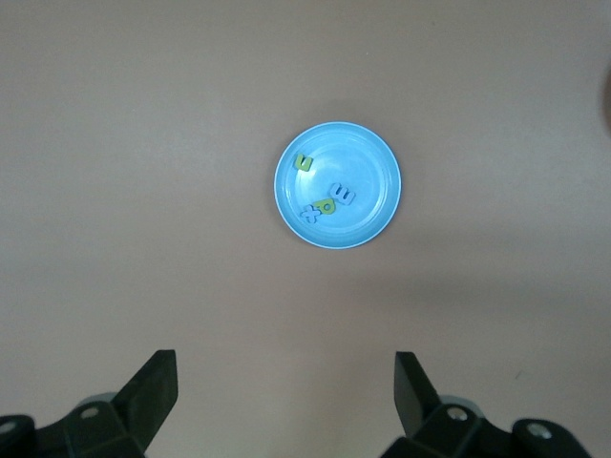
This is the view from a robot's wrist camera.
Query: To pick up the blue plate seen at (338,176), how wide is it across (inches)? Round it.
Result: 8
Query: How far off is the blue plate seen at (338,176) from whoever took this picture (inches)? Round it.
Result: 24
